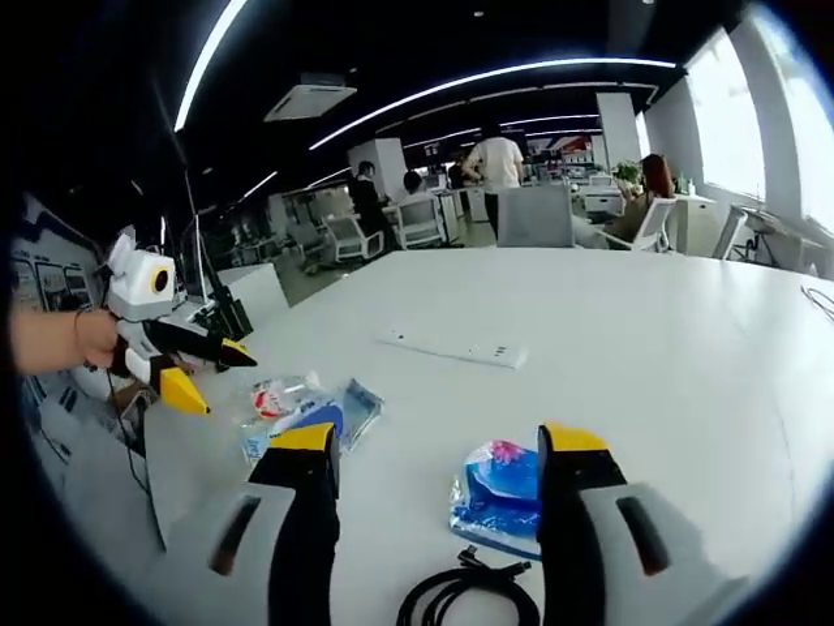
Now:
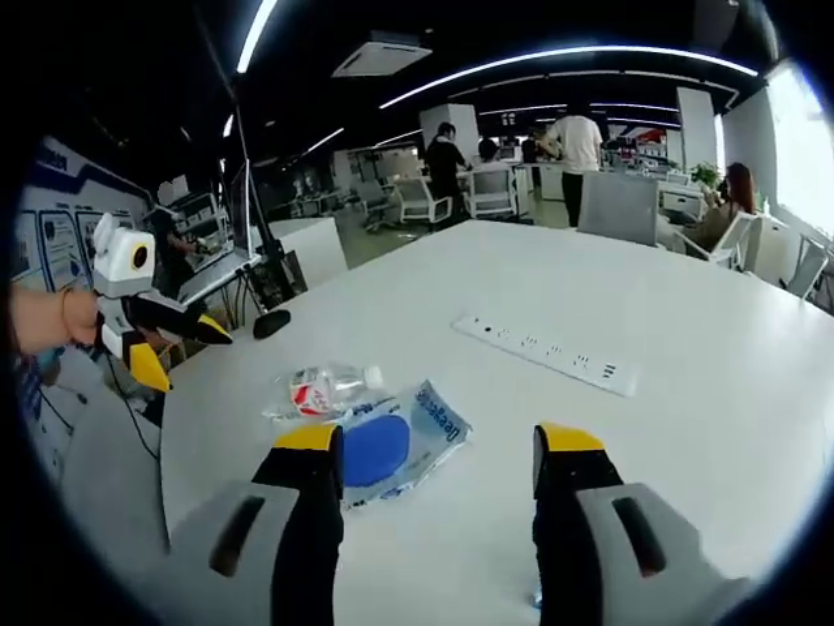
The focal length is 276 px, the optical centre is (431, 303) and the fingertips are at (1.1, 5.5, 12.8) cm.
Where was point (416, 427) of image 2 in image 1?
[347, 410]
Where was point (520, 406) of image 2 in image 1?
[426, 386]
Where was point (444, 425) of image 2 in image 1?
[365, 404]
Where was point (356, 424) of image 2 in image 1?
[302, 417]
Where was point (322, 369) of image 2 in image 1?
[274, 380]
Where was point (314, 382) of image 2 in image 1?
[269, 389]
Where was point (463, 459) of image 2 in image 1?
[382, 428]
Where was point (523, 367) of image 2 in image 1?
[429, 359]
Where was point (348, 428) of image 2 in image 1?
[298, 420]
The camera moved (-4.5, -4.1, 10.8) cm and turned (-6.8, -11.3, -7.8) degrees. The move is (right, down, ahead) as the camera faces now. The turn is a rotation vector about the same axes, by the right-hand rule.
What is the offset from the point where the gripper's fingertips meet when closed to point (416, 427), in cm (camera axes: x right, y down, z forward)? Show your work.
Same point in image 1: (347, 410)
Lens distortion: small
With the camera's turn undone = (347, 410) rotated by (6.8, 11.3, 7.8) degrees = (395, 362)
Shift in y = 362 - 427 = -65 px
Pixels from centre = 362 - 303 = 59 px
Depth = (focal length × move down - pixels from centre × move ahead) / shift = (276 × (-4.1) - 59 × 10.8) / (-65) = (-1131.6 - 637.2) / (-65) = -1768.8 / (-65) = 27.2 cm
Right of the camera ≈ -1.6 cm
Down from the camera ≈ 13.2 cm
From the fingertips = (right, down, depth) - fingertips = (-1.6, 13.2, 27.2) - (1.1, 5.5, 12.8) = (-2.7, 7.7, 14.4) cm
Between the fingers? no
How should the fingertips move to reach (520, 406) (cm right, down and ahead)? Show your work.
Same point in image 1: (426, 386)
Lens distortion: too large to triangulate
Depth ≈ 29.1 cm
Right of the camera ≈ 10.3 cm
Down from the camera ≈ 11.9 cm
From the fingertips = (right, down, depth) - fingertips = (10.3, 11.9, 29.1) - (1.1, 5.5, 12.8) = (9.2, 6.4, 16.3) cm
Between the fingers? no
